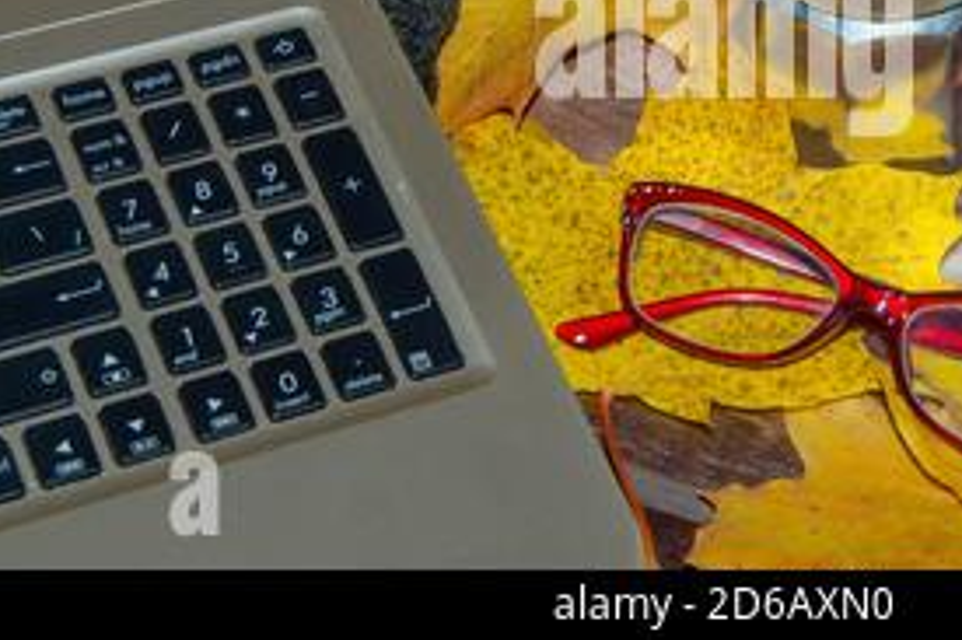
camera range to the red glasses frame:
1.044 m
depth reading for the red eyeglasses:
1.043 m
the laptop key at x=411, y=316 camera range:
0.991 m
